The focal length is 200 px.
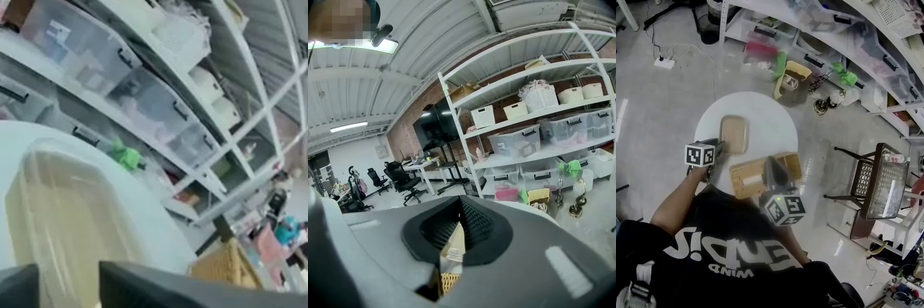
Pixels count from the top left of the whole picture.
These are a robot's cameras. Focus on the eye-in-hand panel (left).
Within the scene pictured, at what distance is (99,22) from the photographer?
745 millimetres

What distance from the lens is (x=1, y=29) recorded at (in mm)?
725

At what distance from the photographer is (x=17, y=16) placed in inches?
38.09

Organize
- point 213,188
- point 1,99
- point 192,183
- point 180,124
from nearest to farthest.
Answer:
point 1,99 → point 180,124 → point 213,188 → point 192,183

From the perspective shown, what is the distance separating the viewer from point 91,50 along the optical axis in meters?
0.800

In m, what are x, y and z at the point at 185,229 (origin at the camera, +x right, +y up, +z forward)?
(0.442, -0.942, 2.615)

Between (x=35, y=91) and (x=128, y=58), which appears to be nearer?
(x=35, y=91)

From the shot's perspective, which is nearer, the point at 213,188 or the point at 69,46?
the point at 69,46

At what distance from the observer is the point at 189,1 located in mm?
1194

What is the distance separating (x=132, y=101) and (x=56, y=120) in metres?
0.553

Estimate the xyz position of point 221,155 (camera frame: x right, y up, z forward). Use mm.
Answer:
(590, -8, 1876)

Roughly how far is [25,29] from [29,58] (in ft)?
1.087

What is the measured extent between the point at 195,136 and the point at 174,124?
0.852 ft

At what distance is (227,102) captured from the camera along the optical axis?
1.591 m

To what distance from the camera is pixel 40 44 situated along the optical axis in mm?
851

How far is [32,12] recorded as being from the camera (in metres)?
0.823

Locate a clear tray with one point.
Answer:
[61,216]

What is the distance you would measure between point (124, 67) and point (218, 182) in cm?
195.6
